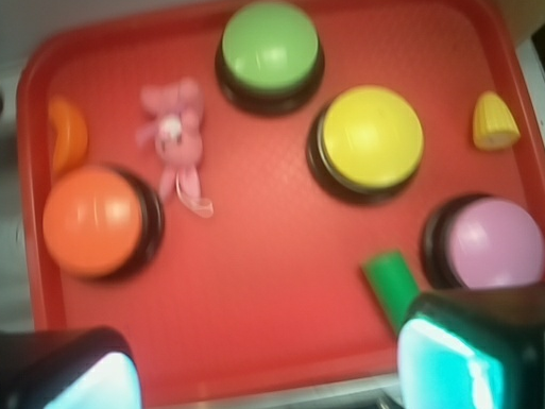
**Can you tell me whether pixel (120, 29) or pixel (70, 233) is closer to the camera?
a. pixel (70, 233)
b. pixel (120, 29)**
a

**What is the distance between the camera and pixel (318, 142)?
a. 114.7 cm
b. 53.8 cm
c. 244.3 cm
d. 25.3 cm**
d

**Can you tell how far pixel (293, 358) is from the camera?
a. 12.4 cm
b. 3.0 cm
c. 6.1 cm
d. 25.2 cm**
d

**What's the depth of pixel (361, 335) in this frame?
a. 9.1 cm
b. 25.6 cm
c. 15.2 cm**
b

**I want to know how far pixel (17, 31) is from the camera.
a. 14.2 cm
b. 49.7 cm
c. 93.2 cm
d. 26.5 cm**
d

**Estimate how far from the lens pixel (345, 270) is.
a. 16.4 cm
b. 26.4 cm**
b

